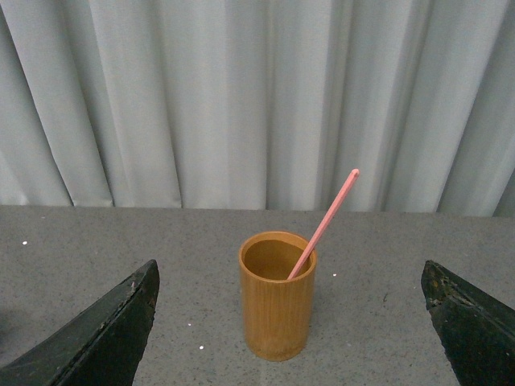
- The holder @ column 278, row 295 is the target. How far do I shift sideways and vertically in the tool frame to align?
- To center the holder @ column 278, row 295 on the tool axis, the gripper moves 1.1 centimetres to the right and 17.2 centimetres down.
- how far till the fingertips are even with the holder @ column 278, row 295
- In the gripper's forward direction, the gap from the tips to the holder @ column 278, row 295 measures 14.8 centimetres.
